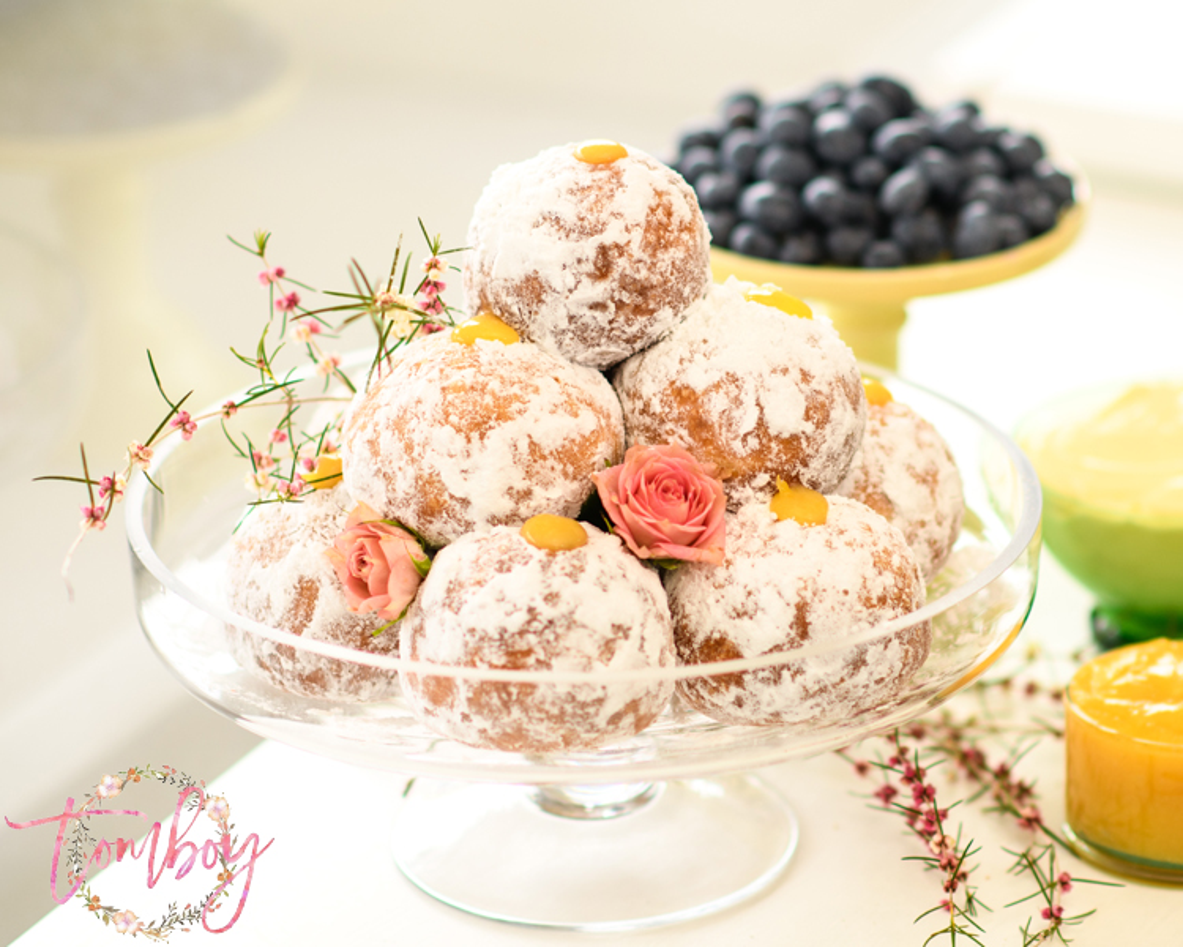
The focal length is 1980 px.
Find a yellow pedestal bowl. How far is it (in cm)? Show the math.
Pixel: (891, 289)
Endpoints: (718, 280), (1074, 239)
Size in the image = √((1074 − 718)² + (280 − 239)²) = 358 px
Physical size ≈ 14.4 cm
Depth = focal length × physical size / size in the image = 1980 × 14.4 / 358 = 79.6 cm
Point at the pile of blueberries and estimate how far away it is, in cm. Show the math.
Pixel: (868, 177)
Endpoints: (675, 164), (1070, 190)
Size in the image = √((1070 − 675)² + (190 − 164)²) = 396 px
Physical size ≈ 16.4 cm
Depth = focal length × physical size / size in the image = 1980 × 16.4 / 396 = 82.0 cm
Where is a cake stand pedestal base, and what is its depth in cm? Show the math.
Pixel: (593, 848)
Endpoints: (395, 851), (795, 848)
Size in the image = √((795 − 395)² + (851 − 848)²) = 400 px
Physical size ≈ 12.6 cm
Depth = focal length × physical size / size in the image = 1980 × 12.6 / 400 = 62.4 cm
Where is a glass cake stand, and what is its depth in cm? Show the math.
Pixel: (587, 801)
Endpoints: (202, 699), (1010, 643)
Size in the image = √((1010 − 202)² + (699 − 643)²) = 810 px
Physical size ≈ 25.0 cm
Depth = focal length × physical size / size in the image = 1980 × 25.0 / 810 = 61.1 cm
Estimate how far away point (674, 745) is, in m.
0.550
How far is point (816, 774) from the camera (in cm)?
67.1
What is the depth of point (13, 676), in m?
0.792
